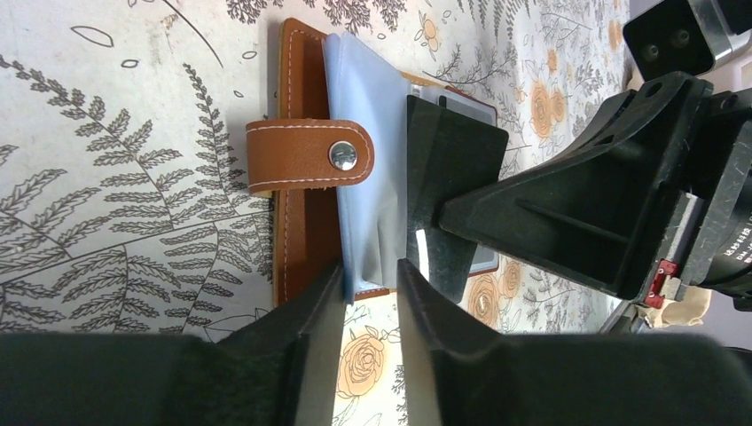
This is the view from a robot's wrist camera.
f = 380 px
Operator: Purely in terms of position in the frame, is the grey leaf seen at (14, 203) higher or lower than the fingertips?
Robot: higher
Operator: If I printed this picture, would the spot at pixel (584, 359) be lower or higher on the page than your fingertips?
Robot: lower
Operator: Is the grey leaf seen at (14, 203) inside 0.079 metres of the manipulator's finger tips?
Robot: no
